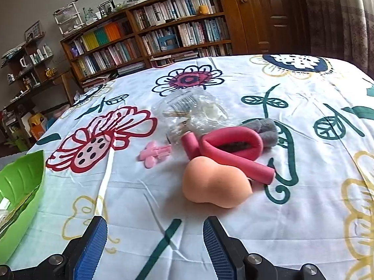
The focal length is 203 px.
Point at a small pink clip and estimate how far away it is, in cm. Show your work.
Pixel: (154, 154)
Endpoints: (143, 164), (163, 144)
Span in the image = √((163 − 143)² + (164 − 144)²) = 28 px
Physical span ≈ 3.3 cm
Distance = focal length × physical span ÷ span in the image = 203 × 3.3 ÷ 28 = 23.9 cm
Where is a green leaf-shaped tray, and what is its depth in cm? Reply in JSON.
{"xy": [24, 175], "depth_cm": 28.5}
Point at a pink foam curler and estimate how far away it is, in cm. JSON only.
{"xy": [227, 146], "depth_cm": 18.2}
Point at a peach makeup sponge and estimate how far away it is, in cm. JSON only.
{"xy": [216, 182], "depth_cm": 14.9}
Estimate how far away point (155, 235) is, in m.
0.165
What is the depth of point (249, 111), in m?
0.243
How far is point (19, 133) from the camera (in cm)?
252.3
